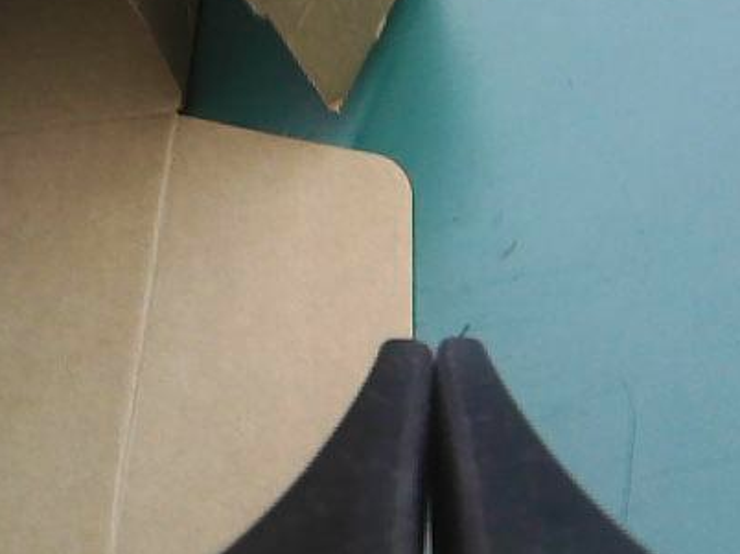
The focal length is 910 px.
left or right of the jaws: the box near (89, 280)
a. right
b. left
b. left
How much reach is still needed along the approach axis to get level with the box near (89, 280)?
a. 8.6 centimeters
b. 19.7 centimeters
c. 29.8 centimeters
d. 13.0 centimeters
b. 19.7 centimeters
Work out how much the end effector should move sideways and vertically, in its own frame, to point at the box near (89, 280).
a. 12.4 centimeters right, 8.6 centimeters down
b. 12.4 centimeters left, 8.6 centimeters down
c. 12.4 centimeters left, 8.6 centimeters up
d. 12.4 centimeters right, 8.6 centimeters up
b. 12.4 centimeters left, 8.6 centimeters down
